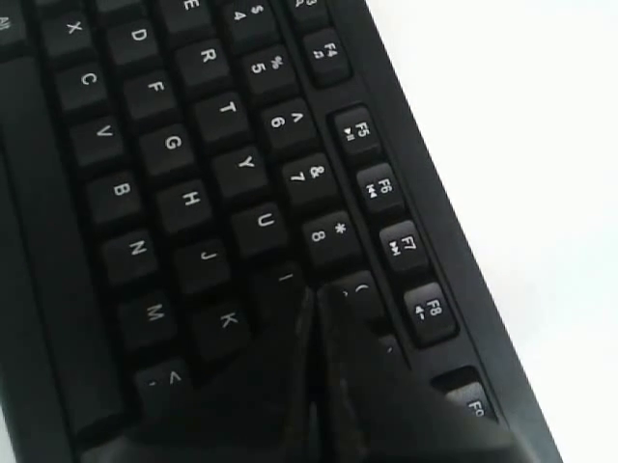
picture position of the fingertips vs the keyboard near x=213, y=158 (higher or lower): Lower.
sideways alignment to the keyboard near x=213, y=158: Left: 3.0 centimetres.
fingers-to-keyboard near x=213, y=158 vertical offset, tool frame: Up: 3.9 centimetres.
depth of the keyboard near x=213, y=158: 14.3 centimetres.
